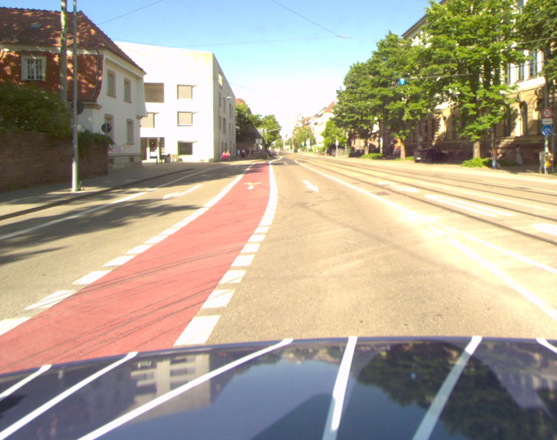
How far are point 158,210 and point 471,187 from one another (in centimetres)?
1158

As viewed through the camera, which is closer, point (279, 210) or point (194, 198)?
point (279, 210)

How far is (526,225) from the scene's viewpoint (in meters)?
7.02

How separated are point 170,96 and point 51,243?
41.5 meters

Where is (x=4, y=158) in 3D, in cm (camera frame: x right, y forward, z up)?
(-995, 1598, 250)

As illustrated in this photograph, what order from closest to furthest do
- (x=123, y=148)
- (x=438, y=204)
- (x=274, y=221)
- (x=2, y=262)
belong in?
(x=2, y=262) < (x=274, y=221) < (x=438, y=204) < (x=123, y=148)

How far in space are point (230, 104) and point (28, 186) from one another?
48557 millimetres

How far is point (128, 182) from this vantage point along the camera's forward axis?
2128 centimetres

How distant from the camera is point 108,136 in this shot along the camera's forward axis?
27.5 meters

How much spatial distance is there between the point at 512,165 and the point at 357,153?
141ft

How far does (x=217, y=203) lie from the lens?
1267cm

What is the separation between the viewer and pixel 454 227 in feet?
23.6

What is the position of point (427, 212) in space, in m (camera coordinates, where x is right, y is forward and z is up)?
(3.92, 9.10, 0.16)

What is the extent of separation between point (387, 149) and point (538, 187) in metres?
55.2

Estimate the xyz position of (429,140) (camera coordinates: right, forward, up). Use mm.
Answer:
(20525, 45647, 10369)

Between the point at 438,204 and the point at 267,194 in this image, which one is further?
the point at 267,194

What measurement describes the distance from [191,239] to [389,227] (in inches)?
158

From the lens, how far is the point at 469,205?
980 cm

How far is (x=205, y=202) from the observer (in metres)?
13.0

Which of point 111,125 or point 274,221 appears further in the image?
point 111,125

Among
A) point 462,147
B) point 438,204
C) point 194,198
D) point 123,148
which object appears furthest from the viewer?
point 462,147

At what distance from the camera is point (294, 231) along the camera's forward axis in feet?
26.4

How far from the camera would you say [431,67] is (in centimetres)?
2483
